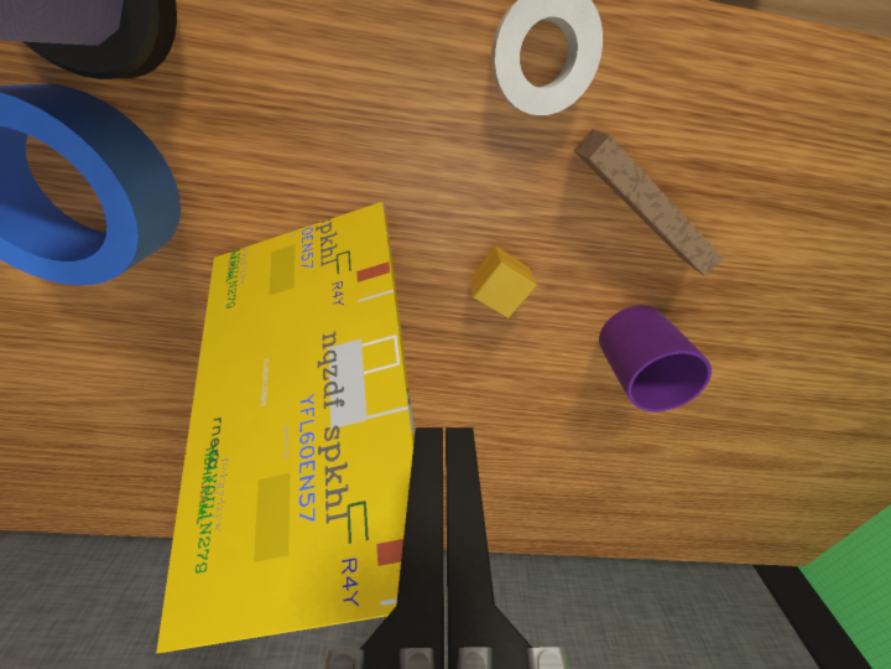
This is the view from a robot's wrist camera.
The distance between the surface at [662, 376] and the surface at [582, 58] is 246 mm.
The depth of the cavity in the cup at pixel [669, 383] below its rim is 62 mm.
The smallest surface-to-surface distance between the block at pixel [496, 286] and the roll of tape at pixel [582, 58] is 89 mm.
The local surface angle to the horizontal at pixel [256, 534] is 61°.
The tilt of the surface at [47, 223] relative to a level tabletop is 90°.
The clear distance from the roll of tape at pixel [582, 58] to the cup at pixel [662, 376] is 171 mm.
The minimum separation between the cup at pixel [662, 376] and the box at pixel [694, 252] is 44 mm.
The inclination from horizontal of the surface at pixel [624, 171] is 0°.
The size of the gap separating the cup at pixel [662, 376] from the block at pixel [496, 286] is 91 mm.
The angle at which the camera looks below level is 55°.
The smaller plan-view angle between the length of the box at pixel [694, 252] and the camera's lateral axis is 38°.
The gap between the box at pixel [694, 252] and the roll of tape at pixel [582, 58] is 25 mm.
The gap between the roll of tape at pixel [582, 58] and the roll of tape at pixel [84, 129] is 219 mm.
